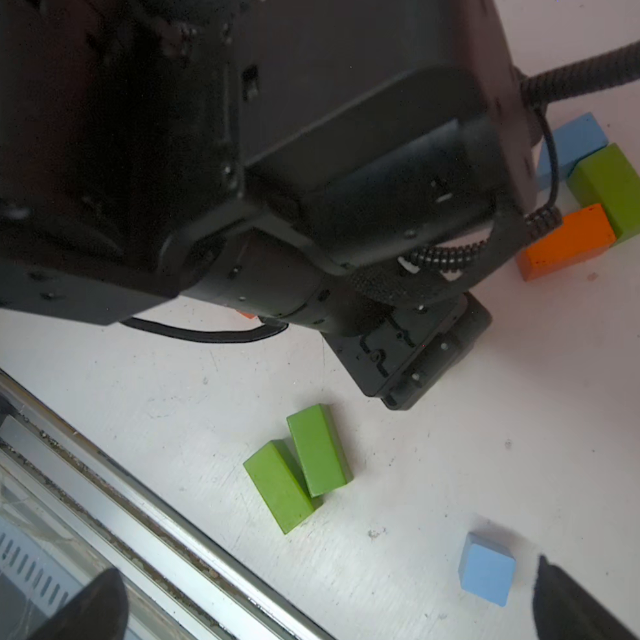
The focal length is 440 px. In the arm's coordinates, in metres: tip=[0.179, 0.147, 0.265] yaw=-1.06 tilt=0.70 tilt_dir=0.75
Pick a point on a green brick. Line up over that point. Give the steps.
Green brick: pixel (603, 180)
Where the gripper would land: (401, 487)
Error right in the image ~ 0.156 m
Error up in the image ~ 0.212 m
Image right, in the arm's axes = (cos(yaw), sin(yaw)) = (cos(-1.06), sin(-1.06)) = (0.489, -0.872)
Image up, in the arm's axes = (-sin(yaw), cos(yaw)) = (0.872, 0.489)
Move = error right * image right + error up * image up = 0.156 * (0.489, -0.872) + 0.212 * (0.872, 0.489) = (0.261, -0.032) m
Goal = tip + move = (0.179, 0.147) + (0.261, -0.032) = (0.440, 0.115) m
Distance to move = sqrt(0.261**2 + (-0.032)**2) = 0.263 m
Already lined up (within 0.02 m)? 0.263 >= 0.02, so no
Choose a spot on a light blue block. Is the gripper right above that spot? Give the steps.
Light blue block: pixel (486, 566)
Where the gripper would land: (401, 487)
Error right in the image ~ 0.058 m
Error up in the image ~ -0.045 m
Image right, in the arm's axes = (cos(yaw), sin(yaw)) = (cos(-1.06), sin(-1.06)) = (0.489, -0.872)
Image up, in the arm's axes = (-sin(yaw), cos(yaw)) = (0.872, 0.489)
Move = error right * image right + error up * image up = 0.058 * (0.489, -0.872) + (-0.045) * (0.872, 0.489) = (-0.011, -0.073) m
Goal = tip + move = (0.179, 0.147) + (-0.011, -0.073) = (0.168, 0.074) m
Distance to move = sqrt((-0.011)**2 + (-0.073)**2) = 0.074 m
Lined up (within 0.02 m)? 0.074 >= 0.02, so no
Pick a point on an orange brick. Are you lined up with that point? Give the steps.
Orange brick: pixel (582, 240)
Where the gripper would land: (401, 487)
Error right in the image ~ 0.137 m
Error up in the image ~ 0.169 m
Image right, in the arm's axes = (cos(yaw), sin(yaw)) = (cos(-1.06), sin(-1.06)) = (0.489, -0.872)
Image up, in the arm's axes = (-sin(yaw), cos(yaw)) = (0.872, 0.489)
Move = error right * image right + error up * image up = 0.137 * (0.489, -0.872) + 0.169 * (0.872, 0.489) = (0.214, -0.037) m
Goal = tip + move = (0.179, 0.147) + (0.214, -0.037) = (0.393, 0.110) m
Distance to move = sqrt(0.214**2 + (-0.037)**2) = 0.217 m
Lined up (within 0.02 m)? 0.217 >= 0.02, so no
